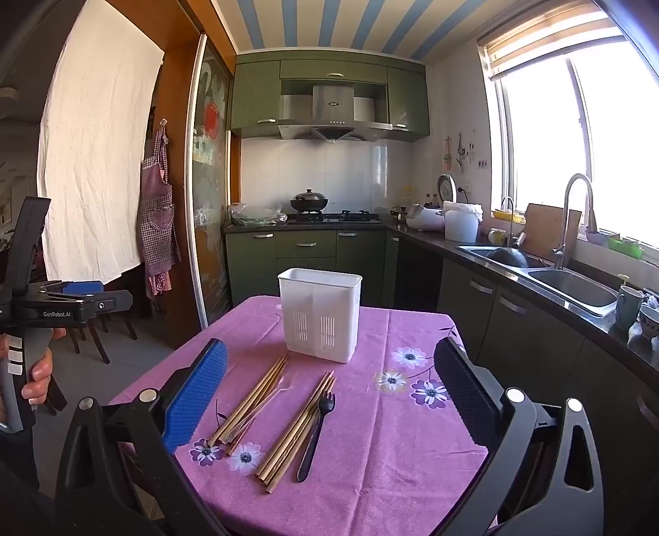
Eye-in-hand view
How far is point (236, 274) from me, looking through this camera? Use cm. About 197.2 cm from the camera.
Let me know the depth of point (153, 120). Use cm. It's roughly 111.5 cm from the lens.
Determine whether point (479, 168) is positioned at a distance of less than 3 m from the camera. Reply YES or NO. YES.
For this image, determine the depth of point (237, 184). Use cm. I'd estimate 220.3 cm.
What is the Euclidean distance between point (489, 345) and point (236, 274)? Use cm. Just about 181.8 cm.
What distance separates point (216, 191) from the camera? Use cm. Maybe 170.9 cm.
